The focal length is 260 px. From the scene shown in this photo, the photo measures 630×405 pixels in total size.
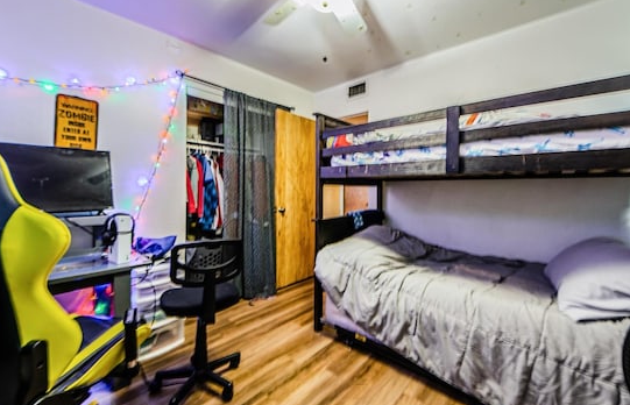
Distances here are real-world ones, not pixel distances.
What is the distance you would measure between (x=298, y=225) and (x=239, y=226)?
78 centimetres

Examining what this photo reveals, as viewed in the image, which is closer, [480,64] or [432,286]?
[432,286]

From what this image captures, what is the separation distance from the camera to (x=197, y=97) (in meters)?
2.57

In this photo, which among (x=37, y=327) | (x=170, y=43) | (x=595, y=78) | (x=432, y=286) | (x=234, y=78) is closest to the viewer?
(x=37, y=327)

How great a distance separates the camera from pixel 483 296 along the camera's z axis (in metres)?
1.42

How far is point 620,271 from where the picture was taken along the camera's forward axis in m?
1.18

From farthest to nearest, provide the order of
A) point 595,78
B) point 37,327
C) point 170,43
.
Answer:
point 170,43 > point 595,78 > point 37,327

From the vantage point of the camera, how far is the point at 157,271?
78.3 inches

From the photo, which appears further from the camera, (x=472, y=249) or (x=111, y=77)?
(x=472, y=249)

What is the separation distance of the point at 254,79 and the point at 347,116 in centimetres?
126

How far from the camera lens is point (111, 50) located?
2.09m

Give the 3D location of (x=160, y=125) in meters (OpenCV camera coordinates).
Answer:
(-1.38, -0.70, 2.34)

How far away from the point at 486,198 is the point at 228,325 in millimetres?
2538

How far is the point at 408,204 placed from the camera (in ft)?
9.46

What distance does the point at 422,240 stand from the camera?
278cm

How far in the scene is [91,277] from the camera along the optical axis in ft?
4.64

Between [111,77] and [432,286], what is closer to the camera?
[432,286]

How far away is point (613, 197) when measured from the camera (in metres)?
1.87

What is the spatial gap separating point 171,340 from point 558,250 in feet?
10.1

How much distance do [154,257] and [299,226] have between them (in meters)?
1.73

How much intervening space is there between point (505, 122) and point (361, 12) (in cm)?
143

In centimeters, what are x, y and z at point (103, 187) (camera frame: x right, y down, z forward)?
(-145, -10, 180)

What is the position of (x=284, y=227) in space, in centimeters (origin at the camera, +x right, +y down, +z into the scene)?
(-35, 29, 311)
